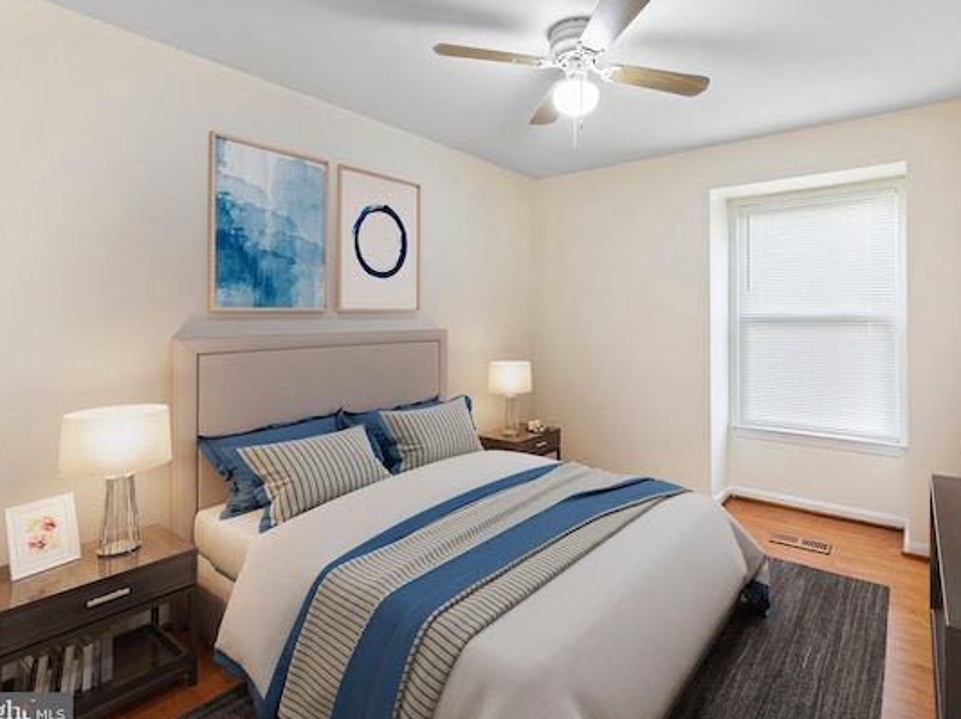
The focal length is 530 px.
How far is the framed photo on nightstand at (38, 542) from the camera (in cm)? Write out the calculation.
Edges: (6, 544), (78, 527)
Real span ≈ 26.6 cm
Span in pixels = √((78 - 6)² + (544 - 527)²) = 74 px
Distance = focal length × real span / span in pixels = 530 × 26.6 / 74 = 190.5 cm
